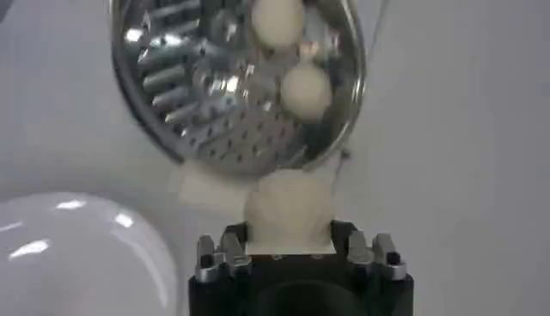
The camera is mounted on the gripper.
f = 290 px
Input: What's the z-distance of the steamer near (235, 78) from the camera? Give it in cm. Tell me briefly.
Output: The steamer near (235, 78) sits 37.1 centimeters from the camera.
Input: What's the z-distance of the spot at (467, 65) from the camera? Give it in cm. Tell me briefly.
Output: The spot at (467, 65) sits 67.3 centimeters from the camera.
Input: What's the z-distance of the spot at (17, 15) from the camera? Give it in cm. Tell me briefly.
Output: The spot at (17, 15) sits 38.5 centimeters from the camera.
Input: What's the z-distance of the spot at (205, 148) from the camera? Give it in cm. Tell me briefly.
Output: The spot at (205, 148) sits 35.2 centimeters from the camera.
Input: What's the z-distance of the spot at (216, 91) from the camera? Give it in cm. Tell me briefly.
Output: The spot at (216, 91) sits 35.8 centimeters from the camera.
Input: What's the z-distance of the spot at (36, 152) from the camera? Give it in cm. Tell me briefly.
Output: The spot at (36, 152) sits 38.3 centimeters from the camera.
